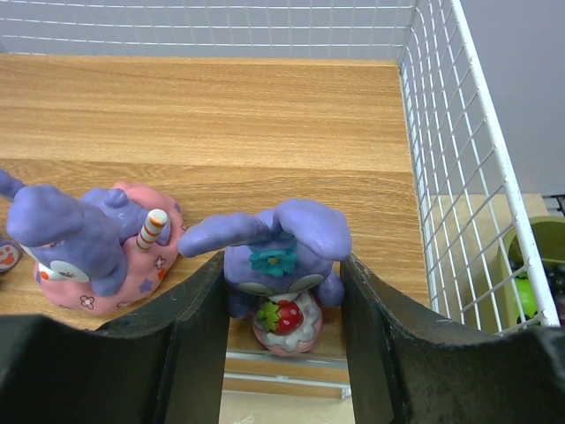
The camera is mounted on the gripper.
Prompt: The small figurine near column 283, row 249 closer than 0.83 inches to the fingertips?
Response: no

